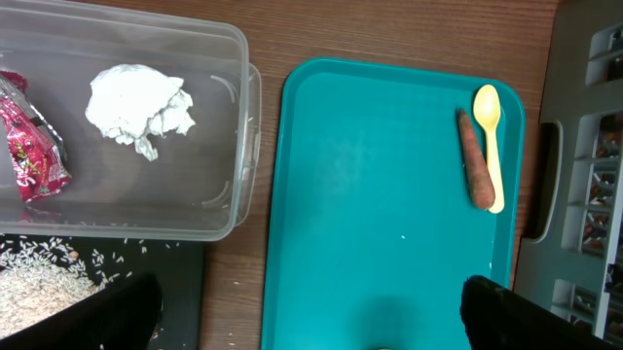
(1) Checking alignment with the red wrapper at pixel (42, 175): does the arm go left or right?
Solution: Left, as far as I can tell.
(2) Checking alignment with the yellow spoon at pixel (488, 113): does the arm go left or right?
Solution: Right, as far as I can tell.
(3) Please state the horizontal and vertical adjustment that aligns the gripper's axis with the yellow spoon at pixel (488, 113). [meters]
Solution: Go 0.217 m right and 0.030 m down.
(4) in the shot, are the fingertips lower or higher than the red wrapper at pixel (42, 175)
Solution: The fingertips are lower in the shot.
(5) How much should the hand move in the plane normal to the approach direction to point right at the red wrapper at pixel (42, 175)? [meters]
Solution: The gripper should go 0.268 m left and 0.064 m down.
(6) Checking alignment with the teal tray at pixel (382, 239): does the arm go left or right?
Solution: Right, as far as I can tell.
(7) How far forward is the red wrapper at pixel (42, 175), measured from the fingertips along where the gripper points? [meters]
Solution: About 0.207 m along the axis.
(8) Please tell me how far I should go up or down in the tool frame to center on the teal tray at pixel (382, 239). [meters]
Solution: The gripper's vertical error to the teal tray at pixel (382, 239), expressed in its own frame, is 0.169 m down.
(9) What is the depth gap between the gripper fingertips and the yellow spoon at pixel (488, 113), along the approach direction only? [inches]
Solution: Still 12.3 in.
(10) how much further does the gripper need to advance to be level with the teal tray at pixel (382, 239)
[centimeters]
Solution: 24.3 cm.
